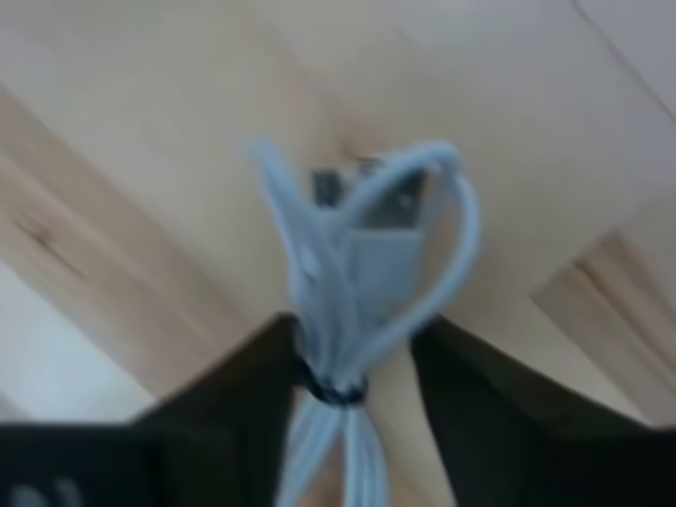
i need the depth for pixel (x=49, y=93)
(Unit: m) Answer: 0.090 meters
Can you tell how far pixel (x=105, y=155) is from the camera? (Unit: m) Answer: 0.093 meters
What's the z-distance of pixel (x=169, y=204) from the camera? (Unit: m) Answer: 0.096 meters
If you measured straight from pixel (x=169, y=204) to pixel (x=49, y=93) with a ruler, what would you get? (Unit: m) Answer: 0.033 meters
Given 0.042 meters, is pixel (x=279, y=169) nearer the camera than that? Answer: no
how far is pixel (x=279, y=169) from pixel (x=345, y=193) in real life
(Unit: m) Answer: 0.014 meters
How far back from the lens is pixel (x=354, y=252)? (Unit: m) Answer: 0.087 meters
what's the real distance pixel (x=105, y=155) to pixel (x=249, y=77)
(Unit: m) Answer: 0.035 meters
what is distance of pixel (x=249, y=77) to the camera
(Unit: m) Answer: 0.086 meters
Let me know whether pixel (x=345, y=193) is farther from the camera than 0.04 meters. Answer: yes
